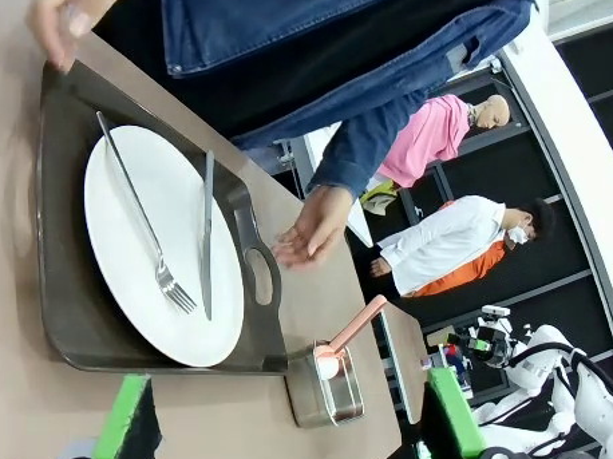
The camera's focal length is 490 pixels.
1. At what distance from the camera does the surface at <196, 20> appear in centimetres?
60.1
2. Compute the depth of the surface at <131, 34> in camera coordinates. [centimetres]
63.0
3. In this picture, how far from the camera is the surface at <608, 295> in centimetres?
370.8
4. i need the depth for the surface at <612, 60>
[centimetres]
382.6
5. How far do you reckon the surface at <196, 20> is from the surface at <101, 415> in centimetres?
50.4
